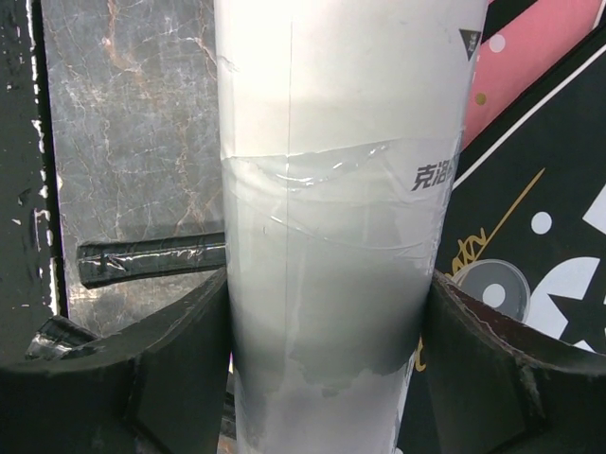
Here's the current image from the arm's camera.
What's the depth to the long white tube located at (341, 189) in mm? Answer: The camera is 88 mm from the long white tube located at (341, 189).
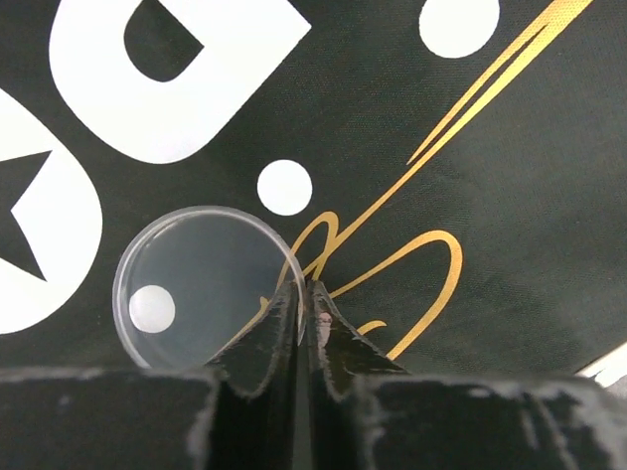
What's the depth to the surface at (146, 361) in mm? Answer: The camera is 150 mm from the surface at (146, 361).
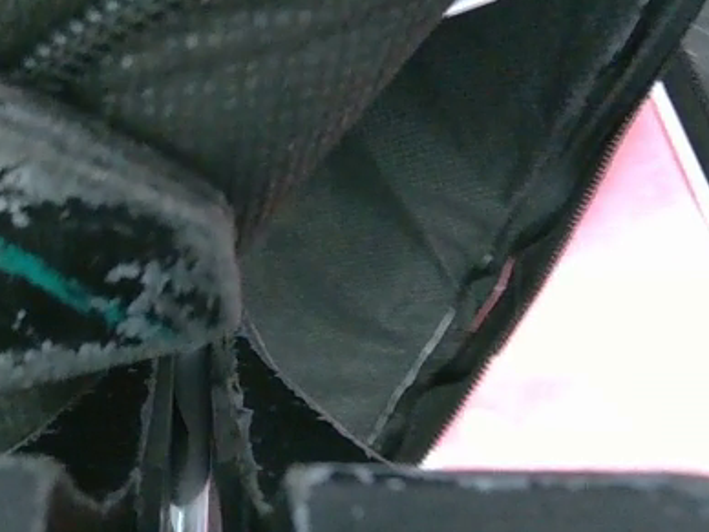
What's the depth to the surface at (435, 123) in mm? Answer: The camera is 202 mm from the surface at (435, 123).
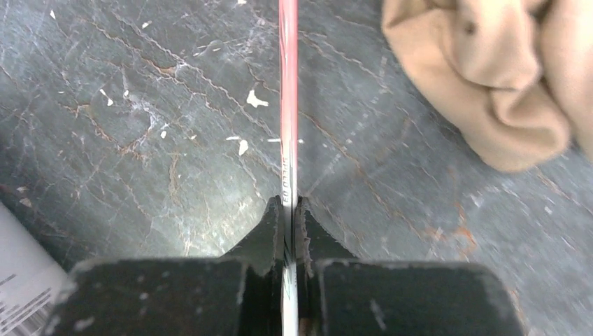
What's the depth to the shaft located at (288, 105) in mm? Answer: The camera is 149 mm from the shaft located at (288, 105).
